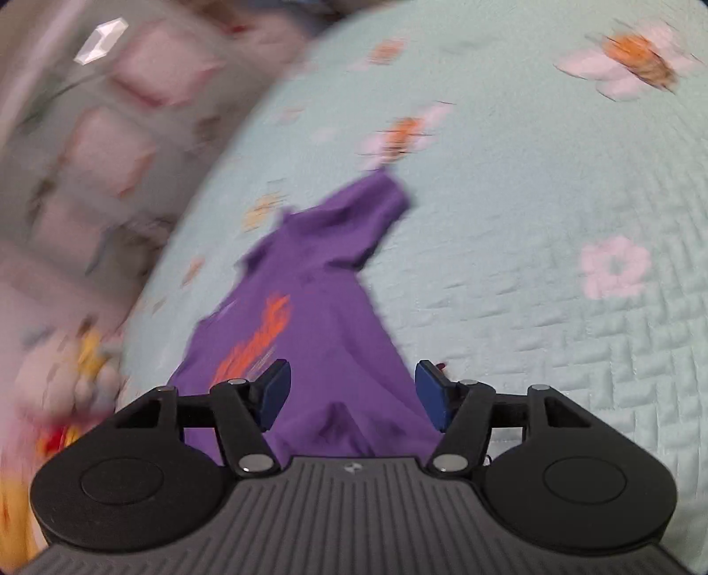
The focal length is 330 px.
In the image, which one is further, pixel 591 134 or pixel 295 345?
pixel 295 345

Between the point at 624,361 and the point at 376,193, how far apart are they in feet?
0.904

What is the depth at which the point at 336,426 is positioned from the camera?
25.9 cm

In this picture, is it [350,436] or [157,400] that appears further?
[350,436]

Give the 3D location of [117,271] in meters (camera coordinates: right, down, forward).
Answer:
(-1.796, -0.131, 1.979)

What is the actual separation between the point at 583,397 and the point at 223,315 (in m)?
0.511

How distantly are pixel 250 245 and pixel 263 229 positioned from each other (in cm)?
4.2

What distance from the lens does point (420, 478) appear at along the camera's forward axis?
0.174 feet

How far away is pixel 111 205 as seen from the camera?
5.717ft

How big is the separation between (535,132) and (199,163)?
2200mm

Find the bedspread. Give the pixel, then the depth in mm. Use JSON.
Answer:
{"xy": [553, 199], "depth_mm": 212}

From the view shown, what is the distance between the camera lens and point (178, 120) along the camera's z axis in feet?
5.574

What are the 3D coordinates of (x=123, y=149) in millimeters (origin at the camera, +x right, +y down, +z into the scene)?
(-1541, -919, 1609)

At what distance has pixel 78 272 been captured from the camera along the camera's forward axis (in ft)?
5.885

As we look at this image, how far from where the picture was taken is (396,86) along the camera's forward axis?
451mm

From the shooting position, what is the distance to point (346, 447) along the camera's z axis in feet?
0.799

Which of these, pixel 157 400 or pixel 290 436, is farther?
pixel 290 436

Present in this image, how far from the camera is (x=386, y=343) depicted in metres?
0.269
